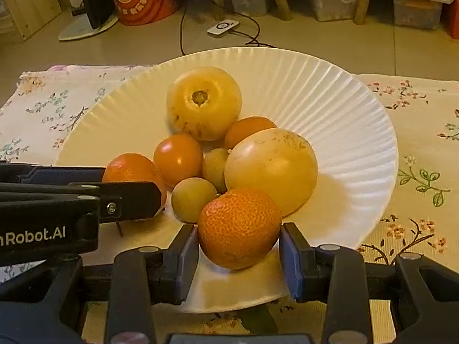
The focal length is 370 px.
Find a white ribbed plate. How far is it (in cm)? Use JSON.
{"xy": [311, 98], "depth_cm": 24.8}
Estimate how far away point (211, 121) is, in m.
0.234
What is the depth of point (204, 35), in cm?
108.8
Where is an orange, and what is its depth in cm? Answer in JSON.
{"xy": [236, 225], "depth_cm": 13.8}
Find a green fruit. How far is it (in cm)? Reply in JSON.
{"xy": [192, 194], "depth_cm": 20.4}
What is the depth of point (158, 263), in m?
0.105
